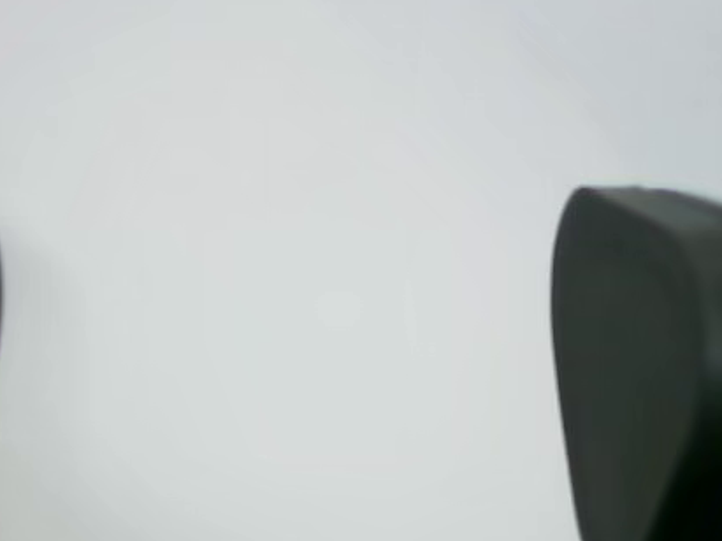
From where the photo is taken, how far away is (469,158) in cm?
27.7

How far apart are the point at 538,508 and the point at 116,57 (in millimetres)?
185

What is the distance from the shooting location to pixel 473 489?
262 millimetres

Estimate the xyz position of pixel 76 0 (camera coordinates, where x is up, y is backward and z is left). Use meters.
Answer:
(0.086, -0.304, 0.092)

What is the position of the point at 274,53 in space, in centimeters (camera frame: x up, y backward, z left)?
(6.5, -29.1, 2.7)

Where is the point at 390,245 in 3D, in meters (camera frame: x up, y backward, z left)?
(0.007, -0.276, -0.008)

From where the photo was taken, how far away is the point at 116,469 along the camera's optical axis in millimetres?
277

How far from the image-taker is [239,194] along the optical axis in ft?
0.94

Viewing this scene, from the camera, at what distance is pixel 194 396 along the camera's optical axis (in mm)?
278

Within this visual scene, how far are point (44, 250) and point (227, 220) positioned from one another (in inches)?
2.33

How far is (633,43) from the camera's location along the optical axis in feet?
0.90

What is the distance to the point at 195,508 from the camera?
0.895 feet

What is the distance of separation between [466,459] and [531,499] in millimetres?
20

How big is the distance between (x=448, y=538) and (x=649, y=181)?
0.11 m

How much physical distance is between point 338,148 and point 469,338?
0.223 ft

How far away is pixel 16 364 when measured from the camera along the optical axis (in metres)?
0.29

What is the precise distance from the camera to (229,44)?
0.29 meters

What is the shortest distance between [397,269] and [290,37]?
0.259ft
